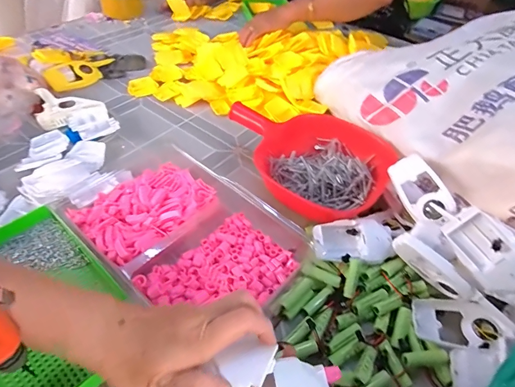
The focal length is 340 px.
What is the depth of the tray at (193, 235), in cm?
49.1
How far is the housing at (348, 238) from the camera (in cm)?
47.3
